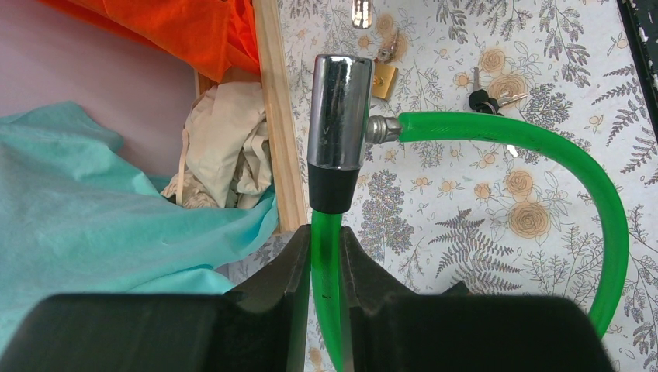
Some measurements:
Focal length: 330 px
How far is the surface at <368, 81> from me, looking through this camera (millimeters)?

116mm

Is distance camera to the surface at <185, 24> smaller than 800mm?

yes

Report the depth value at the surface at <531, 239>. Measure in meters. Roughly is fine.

0.36m

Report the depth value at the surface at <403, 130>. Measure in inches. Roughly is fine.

5in

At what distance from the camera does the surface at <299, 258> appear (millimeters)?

103mm

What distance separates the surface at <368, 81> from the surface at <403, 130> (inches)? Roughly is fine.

1in

